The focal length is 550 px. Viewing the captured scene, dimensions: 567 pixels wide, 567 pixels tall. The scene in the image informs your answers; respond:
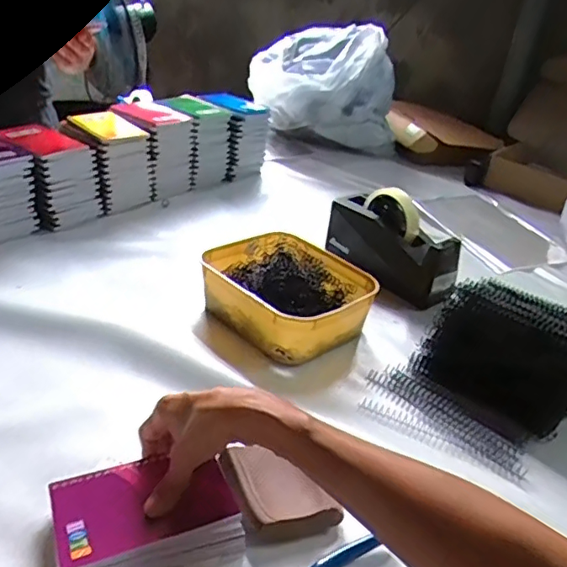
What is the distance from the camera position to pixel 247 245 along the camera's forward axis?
75.2 cm

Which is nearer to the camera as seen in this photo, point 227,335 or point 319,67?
point 227,335

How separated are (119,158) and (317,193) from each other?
42.8 centimetres

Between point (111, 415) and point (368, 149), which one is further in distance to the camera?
point (368, 149)

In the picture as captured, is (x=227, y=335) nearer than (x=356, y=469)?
No

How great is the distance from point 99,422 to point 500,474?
378mm

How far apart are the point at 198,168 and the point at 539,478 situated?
2.559ft

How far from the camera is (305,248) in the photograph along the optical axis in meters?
0.754

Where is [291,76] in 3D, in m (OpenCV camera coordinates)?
(0.019, -0.486, 1.298)

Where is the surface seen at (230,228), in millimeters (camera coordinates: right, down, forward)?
(-100, -105, 1052)

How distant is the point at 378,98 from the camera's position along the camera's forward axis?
1320 millimetres

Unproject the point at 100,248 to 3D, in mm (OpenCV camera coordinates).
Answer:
(-287, -55, 864)

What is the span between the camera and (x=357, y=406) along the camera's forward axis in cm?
57.1

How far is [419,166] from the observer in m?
1.384

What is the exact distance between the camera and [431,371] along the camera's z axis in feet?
2.084

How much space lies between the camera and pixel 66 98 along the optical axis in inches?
104.80

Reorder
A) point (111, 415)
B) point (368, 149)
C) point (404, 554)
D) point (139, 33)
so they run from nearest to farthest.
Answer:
point (404, 554) < point (111, 415) < point (368, 149) < point (139, 33)

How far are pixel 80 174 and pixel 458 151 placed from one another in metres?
0.869

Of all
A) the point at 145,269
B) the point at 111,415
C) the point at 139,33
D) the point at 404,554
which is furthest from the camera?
the point at 139,33

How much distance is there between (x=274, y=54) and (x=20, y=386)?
1.167m

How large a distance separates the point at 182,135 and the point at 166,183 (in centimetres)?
9.0

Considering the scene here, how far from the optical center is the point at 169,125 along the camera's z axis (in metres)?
0.954

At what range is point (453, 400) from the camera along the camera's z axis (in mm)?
589
